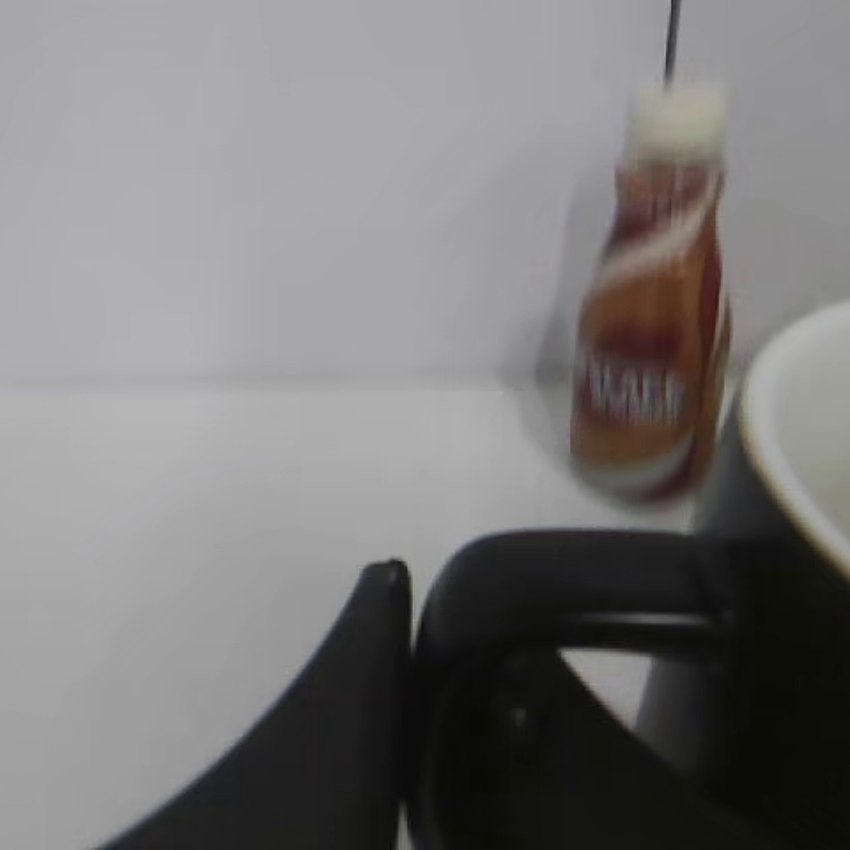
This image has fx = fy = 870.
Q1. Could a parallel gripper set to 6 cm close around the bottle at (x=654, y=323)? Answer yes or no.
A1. Yes

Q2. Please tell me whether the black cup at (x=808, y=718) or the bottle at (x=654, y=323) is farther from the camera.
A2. bottle

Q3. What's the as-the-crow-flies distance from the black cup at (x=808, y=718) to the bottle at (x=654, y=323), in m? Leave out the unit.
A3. 0.240

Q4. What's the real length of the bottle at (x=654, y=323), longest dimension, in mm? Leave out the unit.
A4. 153

